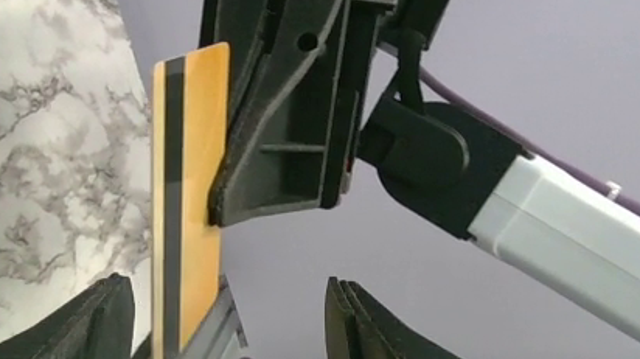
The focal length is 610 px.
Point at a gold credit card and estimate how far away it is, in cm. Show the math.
Location: (193, 81)
Edge pixels: (178, 354), (192, 53)
Size in the image = √((192 - 178)² + (354 - 53)²) = 301 px
Physical size ≈ 8.2 cm
Distance from the camera = focal length · physical size / size in the image = 610 · 8.2 / 301 = 16.6 cm
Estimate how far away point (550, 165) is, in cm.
30.5
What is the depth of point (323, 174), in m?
0.248
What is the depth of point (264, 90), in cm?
20.9
